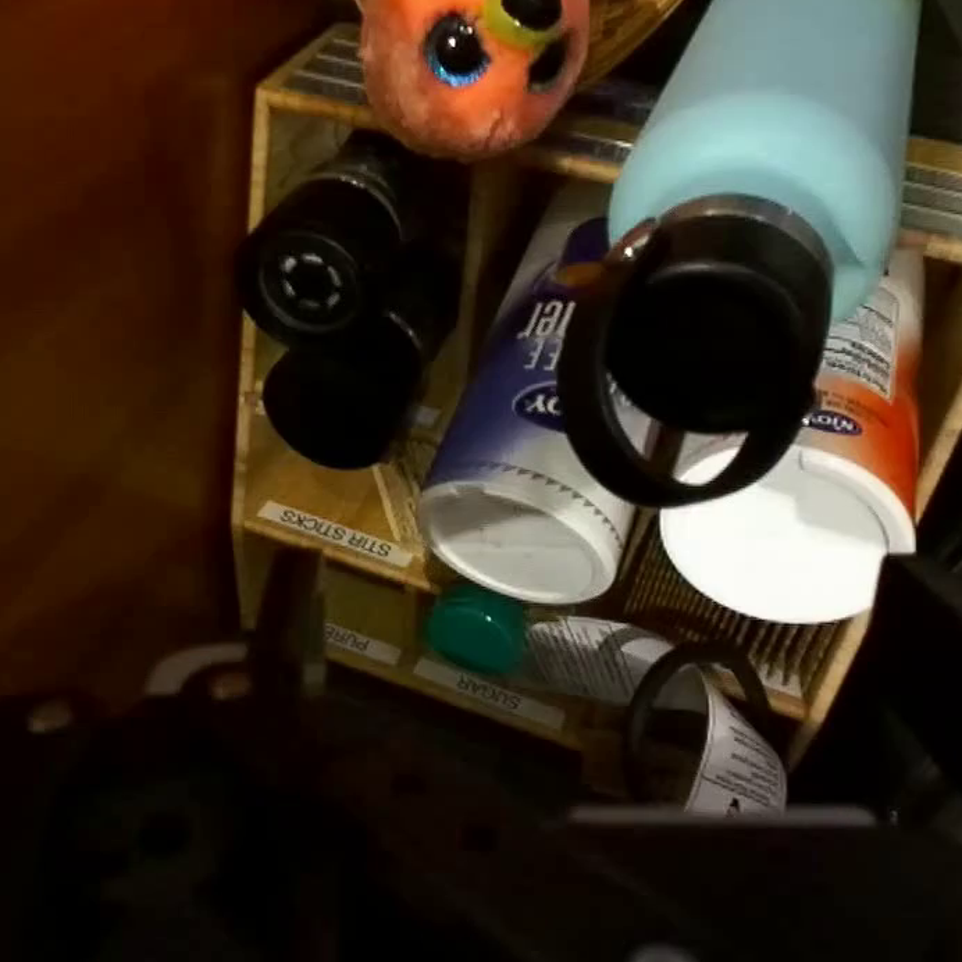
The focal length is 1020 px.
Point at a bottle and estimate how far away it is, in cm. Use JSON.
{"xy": [754, 203], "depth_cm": 23.4}
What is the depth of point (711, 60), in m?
0.29
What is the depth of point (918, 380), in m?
0.36
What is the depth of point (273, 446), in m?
0.53
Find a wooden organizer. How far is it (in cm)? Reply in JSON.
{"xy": [339, 513], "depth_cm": 54.2}
